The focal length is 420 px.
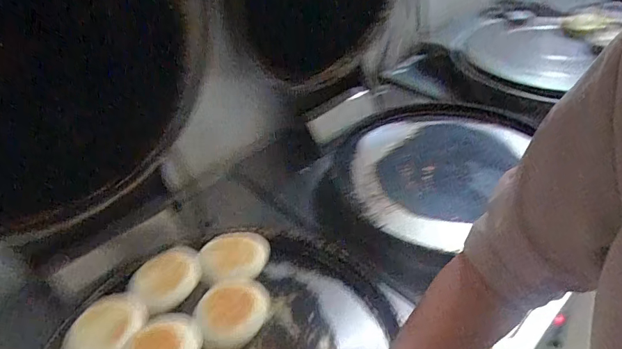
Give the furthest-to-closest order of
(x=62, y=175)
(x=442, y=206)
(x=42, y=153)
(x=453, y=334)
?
(x=442, y=206) > (x=62, y=175) > (x=42, y=153) > (x=453, y=334)

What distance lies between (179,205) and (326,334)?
18.57 inches

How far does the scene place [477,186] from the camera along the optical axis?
41.06 inches

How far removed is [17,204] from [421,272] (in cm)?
71.1

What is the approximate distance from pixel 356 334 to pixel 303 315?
0.090 metres

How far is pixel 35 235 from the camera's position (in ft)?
2.398

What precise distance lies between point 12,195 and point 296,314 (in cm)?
50.8

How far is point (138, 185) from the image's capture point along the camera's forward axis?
0.825 meters

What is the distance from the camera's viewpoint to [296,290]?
72.9cm

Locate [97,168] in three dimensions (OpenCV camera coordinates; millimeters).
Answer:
(-371, -10, 722)

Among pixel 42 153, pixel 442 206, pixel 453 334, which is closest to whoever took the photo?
pixel 453 334

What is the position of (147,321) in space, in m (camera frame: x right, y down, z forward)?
(-0.271, 0.243, 0.687)

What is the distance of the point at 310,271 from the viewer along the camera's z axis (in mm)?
772

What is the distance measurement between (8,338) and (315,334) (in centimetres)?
55.9

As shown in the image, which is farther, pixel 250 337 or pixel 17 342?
pixel 17 342

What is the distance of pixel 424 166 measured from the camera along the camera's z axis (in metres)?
0.967

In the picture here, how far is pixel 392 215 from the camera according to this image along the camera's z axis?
939 mm

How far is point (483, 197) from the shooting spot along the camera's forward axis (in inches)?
41.20

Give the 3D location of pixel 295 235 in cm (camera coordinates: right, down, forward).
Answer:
(-3.3, 12.7, 86.5)

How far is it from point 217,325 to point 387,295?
29.8 cm

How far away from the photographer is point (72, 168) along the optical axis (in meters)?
0.709

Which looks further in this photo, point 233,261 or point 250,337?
point 233,261
